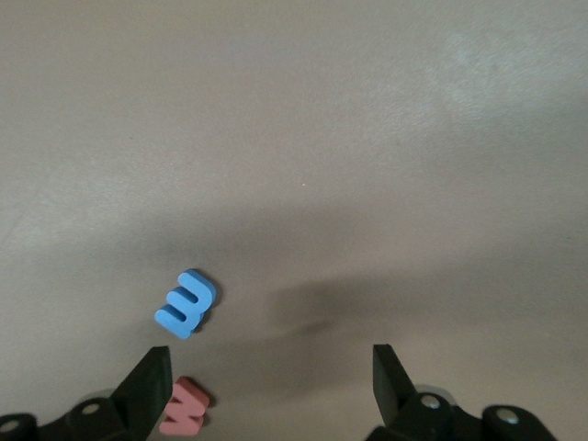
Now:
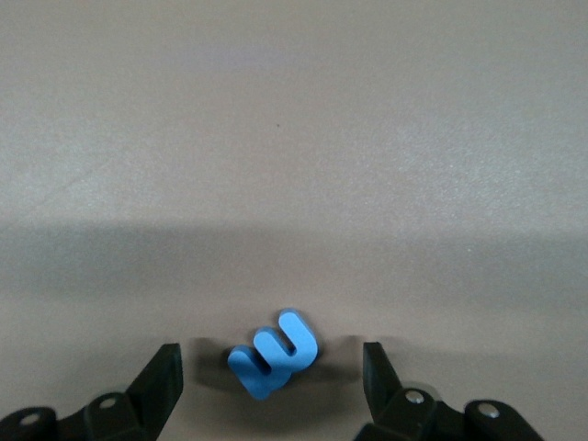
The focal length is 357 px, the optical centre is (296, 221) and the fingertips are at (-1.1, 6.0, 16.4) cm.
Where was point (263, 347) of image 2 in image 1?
[174, 302]
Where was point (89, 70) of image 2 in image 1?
out of view
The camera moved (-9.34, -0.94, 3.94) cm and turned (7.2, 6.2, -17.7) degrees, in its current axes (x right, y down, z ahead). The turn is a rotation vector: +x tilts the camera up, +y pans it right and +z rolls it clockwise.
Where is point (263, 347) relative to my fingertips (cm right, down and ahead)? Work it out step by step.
Same point in image 1: (174, 302)
Lens distortion: small
With the camera's turn undone = (174, 302) rotated by (-7.2, -6.2, 17.7) degrees = (97, 304)
Shift in x = 97 - 263 = -166 px
Pixels from centre = 97 - 296 = -199 px
Depth = (focal length × move right - pixels from centre × move ahead) / shift = (357 × (-9.34) - (-199) × 3.94) / (-166) = (-3334.38 - (-784.06)) / (-166) = -2550.32 / (-166) = 15.4 cm
Right of the camera = (x - centre x) × depth / focal length = (263 - 296) × 15.4 / 357 = -1.4 cm
Down from the camera = (y - centre y) × depth / focal length = (347 - 221) × 15.4 / 357 = 5.4 cm
From the fingertips = (right, down, depth) - fingertips = (-1.4, 5.4, 15.4) - (-1.1, 6.0, 16.4) = (-0.3, -0.6, -1.0) cm
If I closed now, would that point be between the fingertips? yes
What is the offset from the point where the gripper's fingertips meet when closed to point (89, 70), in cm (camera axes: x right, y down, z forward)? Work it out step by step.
Same point in image 1: out of view, so can't triangulate
Depth by eye ≈ 16.2 cm
Right of the camera ≈ -9.5 cm
Down from the camera ≈ -7.0 cm
From the fingertips = (right, down, depth) - fingertips = (-9.5, -7.0, 16.2) - (-1.1, 6.0, 16.4) = (-8.4, -13.0, -0.2) cm
If I closed now, would that point be between the fingertips? no
